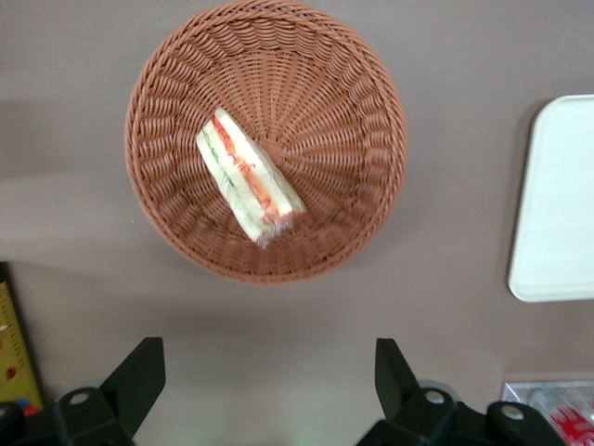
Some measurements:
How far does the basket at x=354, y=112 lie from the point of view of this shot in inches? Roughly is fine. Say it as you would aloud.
sixteen inches
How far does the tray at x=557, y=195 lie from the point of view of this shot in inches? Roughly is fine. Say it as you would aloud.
eighteen inches
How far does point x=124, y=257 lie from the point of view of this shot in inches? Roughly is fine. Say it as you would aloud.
eighteen inches
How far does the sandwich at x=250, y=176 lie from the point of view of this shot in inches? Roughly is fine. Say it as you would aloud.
thirteen inches
